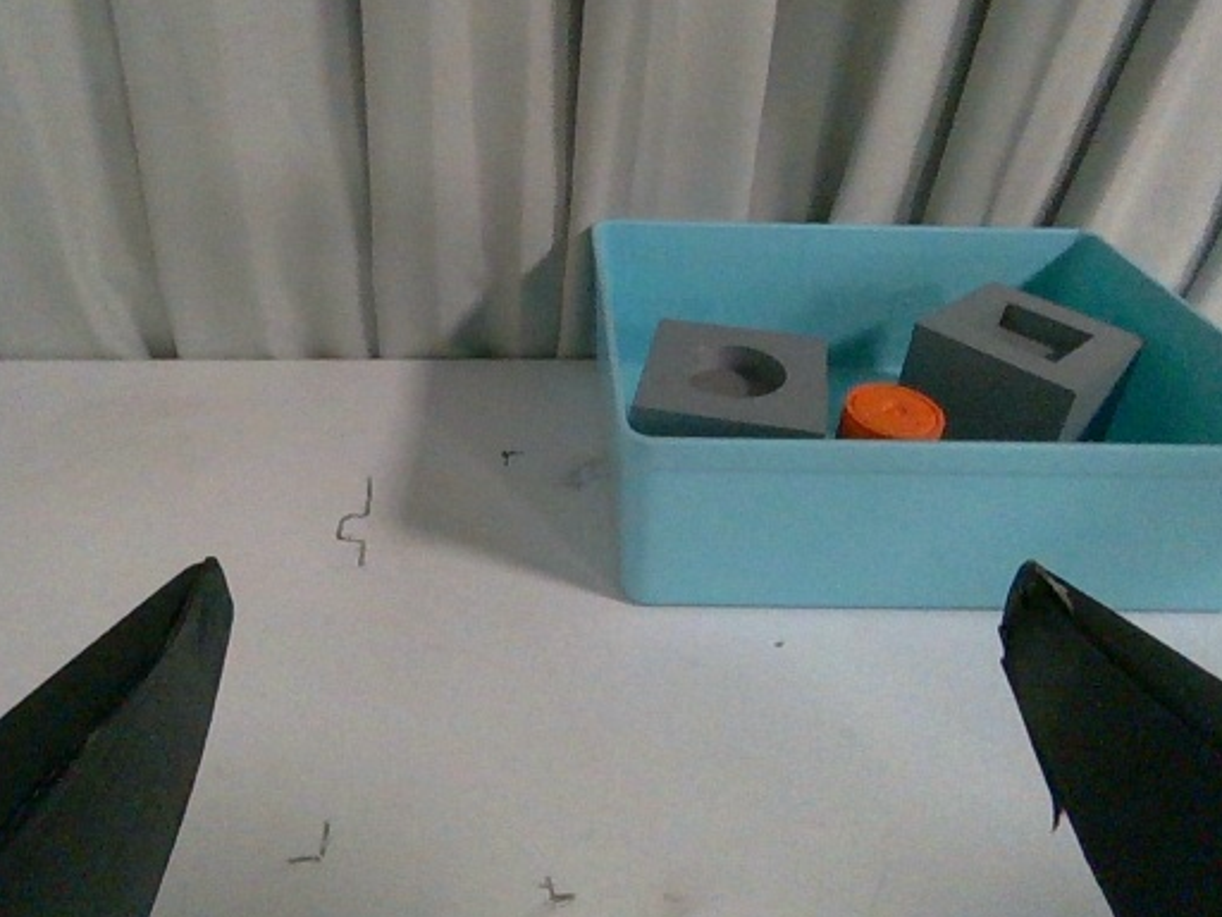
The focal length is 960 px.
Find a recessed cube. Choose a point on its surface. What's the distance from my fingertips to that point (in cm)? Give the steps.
Where the fingertips would meet: at (593, 573), depth ≈ 10.2 cm
Recessed cube: at (714, 380), depth ≈ 48.4 cm
Forward = object depth - fingertip depth = 48.4 - 10.2 = 38.2 cm
Right of the fingertips ≈ 9.5 cm
Down from the fingertips ≈ -1.7 cm
Straight-line distance = √(forward² + right² + down²) = √(38.2² + 9.5² + (-1.7)²) = 39.4 cm
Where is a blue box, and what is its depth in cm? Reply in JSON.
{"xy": [1192, 419], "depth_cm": 48.9}
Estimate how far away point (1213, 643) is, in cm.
44.1
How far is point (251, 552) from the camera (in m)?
0.49
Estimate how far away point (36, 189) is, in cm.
55.7
